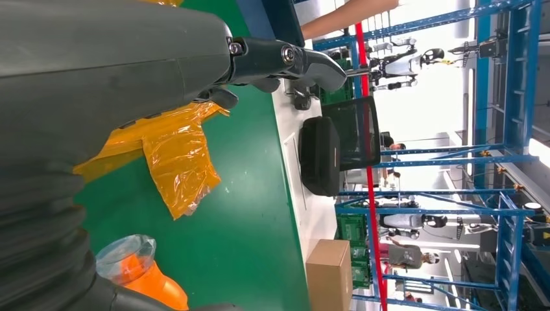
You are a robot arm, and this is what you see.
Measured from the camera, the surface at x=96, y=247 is 11.8in away.
